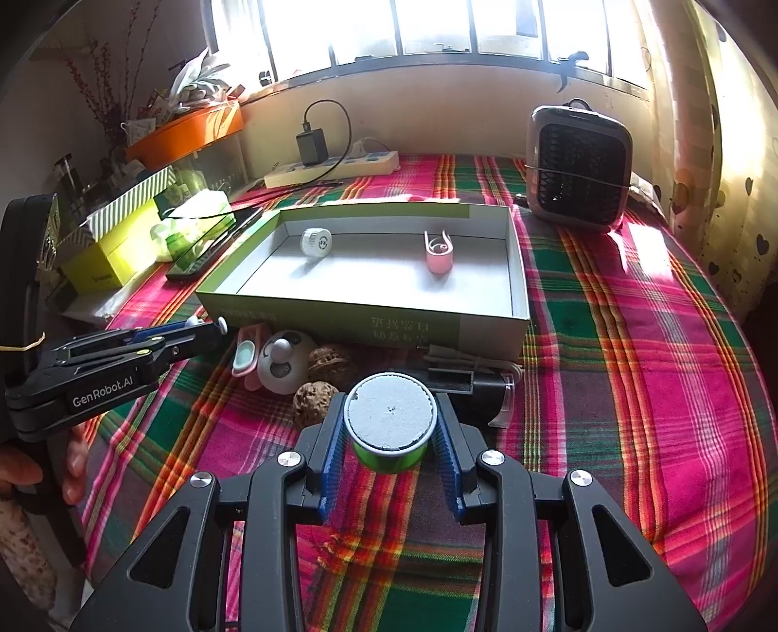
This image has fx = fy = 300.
Prompt: Could a parallel gripper set to 0.021 meters close around the green round tin? (yes/no)
Response: no

Prompt: distance from camera to the panda-faced toy? (in m) Round it.
Response: Looks like 0.17 meters.

Prompt: Which object lies further away from the lens, the pink case or the green round tin?
Response: That's the pink case.

